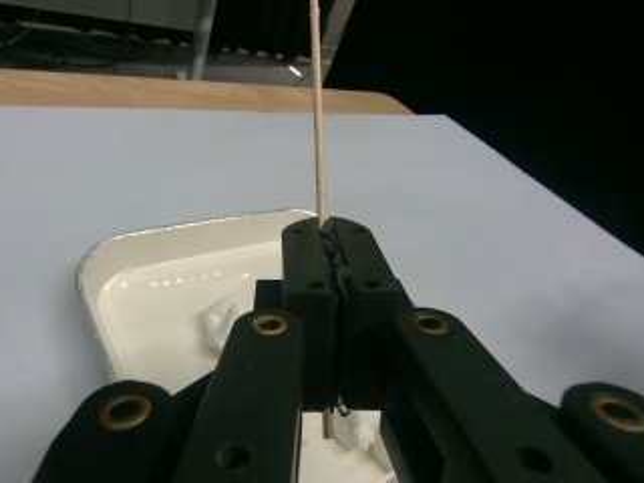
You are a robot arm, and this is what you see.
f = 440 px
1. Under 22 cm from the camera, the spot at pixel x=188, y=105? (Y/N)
N
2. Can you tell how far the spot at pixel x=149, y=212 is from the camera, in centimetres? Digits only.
24.0
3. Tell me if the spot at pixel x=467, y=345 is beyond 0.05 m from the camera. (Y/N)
Y
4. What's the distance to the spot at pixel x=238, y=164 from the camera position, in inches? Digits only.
12.3
